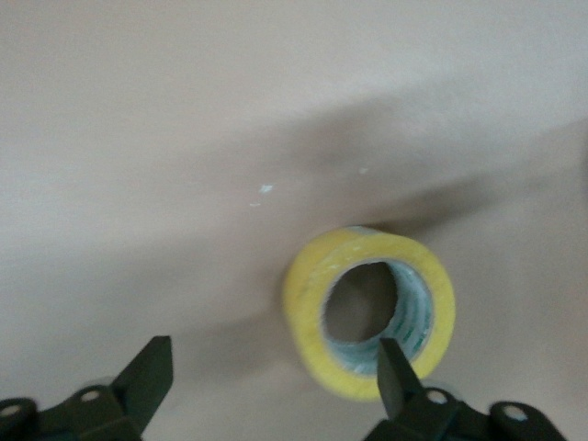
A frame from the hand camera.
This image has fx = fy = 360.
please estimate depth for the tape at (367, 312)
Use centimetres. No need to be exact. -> 28 cm
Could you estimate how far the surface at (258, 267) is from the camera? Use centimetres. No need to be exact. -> 26 cm
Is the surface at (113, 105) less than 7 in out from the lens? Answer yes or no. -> No
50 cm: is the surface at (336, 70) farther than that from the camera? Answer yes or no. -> No
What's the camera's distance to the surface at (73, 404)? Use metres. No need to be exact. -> 0.10 m
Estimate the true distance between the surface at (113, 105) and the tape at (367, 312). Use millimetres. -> 233 mm
